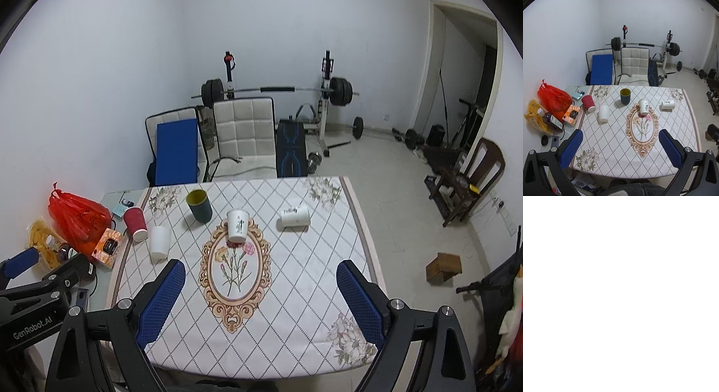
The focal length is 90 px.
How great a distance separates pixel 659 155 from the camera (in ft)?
1.378

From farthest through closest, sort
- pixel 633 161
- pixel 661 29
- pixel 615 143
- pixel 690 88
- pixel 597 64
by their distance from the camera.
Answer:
1. pixel 690 88
2. pixel 661 29
3. pixel 597 64
4. pixel 615 143
5. pixel 633 161

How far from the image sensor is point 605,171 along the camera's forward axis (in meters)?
0.378

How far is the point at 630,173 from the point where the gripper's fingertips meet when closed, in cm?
43.3

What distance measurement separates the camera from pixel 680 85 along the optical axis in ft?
5.922

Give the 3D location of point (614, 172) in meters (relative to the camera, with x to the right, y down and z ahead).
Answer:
(-0.033, 0.394, 0.376)

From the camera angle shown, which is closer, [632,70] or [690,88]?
[632,70]

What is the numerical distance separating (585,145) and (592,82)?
2.879 feet

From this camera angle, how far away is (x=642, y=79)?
1295 mm

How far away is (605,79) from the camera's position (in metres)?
1.180

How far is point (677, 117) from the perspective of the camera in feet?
1.855

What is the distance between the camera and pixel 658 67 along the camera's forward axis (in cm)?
225.9

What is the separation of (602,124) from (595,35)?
1.520 metres

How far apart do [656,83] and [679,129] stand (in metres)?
1.282

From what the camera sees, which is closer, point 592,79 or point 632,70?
point 592,79

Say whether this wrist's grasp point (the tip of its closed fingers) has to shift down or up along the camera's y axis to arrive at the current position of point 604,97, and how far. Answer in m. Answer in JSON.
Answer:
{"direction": "up", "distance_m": 0.047}

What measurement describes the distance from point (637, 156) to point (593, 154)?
251mm

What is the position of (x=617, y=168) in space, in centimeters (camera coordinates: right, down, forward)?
(-1.9, 37.5, 39.1)

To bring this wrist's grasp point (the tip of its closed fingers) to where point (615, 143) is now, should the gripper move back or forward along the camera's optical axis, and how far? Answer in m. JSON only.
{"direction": "forward", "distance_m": 0.357}

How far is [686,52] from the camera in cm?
182.2

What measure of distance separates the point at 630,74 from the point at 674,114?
95.1cm

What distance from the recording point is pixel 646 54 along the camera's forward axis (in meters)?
1.127

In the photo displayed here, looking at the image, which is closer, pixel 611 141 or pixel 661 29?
pixel 611 141

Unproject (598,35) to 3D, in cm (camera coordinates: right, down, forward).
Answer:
(-43.0, -122.0, 146.1)

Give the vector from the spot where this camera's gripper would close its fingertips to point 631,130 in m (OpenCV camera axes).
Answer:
(0.066, 0.156, 0.408)

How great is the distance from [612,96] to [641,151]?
1.448 feet

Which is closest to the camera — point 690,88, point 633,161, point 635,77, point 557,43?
point 633,161
